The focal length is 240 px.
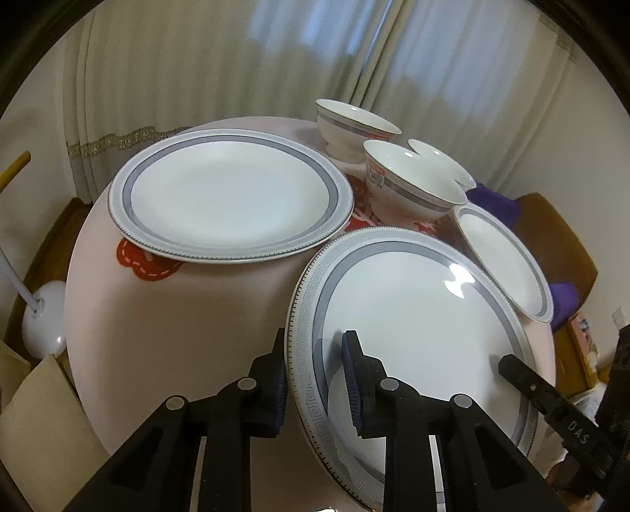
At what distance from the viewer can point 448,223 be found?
266mm

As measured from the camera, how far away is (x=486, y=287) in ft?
0.601

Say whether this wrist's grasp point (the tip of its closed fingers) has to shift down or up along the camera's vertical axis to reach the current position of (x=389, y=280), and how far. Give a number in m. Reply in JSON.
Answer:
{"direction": "up", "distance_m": 0.031}

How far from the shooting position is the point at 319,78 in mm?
747

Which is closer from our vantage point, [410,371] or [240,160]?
[410,371]

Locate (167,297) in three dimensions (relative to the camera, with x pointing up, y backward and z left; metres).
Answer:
(-0.014, -0.141, 0.096)

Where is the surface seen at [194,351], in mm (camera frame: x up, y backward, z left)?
(-44, -127, 69)

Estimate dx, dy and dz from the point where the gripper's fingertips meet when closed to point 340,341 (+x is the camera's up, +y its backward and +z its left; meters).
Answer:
(-0.003, -0.007, -0.016)

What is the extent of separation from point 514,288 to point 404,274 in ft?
0.679

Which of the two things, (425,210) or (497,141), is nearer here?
(425,210)

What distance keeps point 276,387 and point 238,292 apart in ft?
0.304

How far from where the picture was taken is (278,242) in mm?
178

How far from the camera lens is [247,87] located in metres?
0.739

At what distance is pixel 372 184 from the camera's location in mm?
215

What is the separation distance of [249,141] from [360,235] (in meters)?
0.172

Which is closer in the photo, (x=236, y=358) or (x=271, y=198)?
(x=236, y=358)

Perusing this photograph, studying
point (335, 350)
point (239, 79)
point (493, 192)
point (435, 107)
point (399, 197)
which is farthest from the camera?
point (493, 192)

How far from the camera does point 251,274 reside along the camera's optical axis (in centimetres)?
17.1

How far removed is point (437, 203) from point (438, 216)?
2.4 cm

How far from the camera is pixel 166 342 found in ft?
0.407

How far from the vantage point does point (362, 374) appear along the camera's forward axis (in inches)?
3.36

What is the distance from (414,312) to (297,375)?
110mm

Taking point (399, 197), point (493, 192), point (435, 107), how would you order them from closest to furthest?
point (399, 197) → point (435, 107) → point (493, 192)

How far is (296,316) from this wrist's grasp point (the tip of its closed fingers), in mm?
18

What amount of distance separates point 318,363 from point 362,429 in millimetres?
54

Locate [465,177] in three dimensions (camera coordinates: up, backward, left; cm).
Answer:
(15.0, -30.5, -23.3)

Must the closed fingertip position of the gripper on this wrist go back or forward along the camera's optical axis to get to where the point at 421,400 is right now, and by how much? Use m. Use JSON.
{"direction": "back", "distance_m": 0.063}
